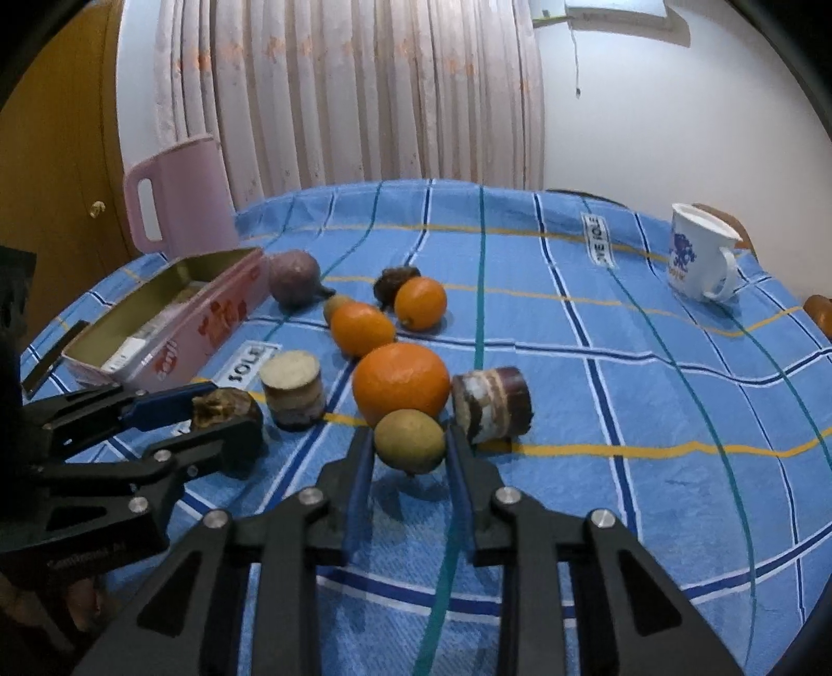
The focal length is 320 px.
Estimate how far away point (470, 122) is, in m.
1.470
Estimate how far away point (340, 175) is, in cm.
120.2
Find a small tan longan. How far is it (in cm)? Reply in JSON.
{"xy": [410, 440], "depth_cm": 10.9}
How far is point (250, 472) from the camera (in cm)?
13.7
